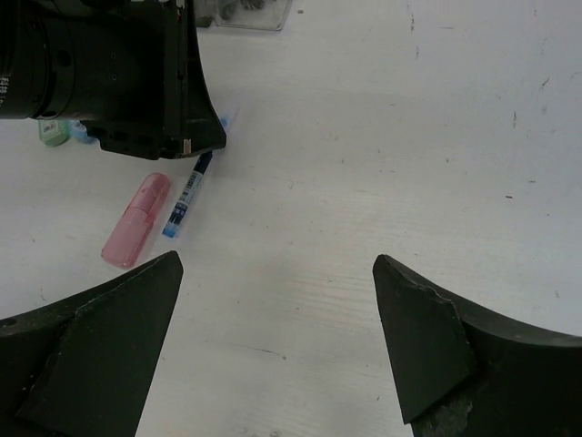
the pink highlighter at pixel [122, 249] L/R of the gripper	left
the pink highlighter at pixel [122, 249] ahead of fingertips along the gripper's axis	8.0 cm
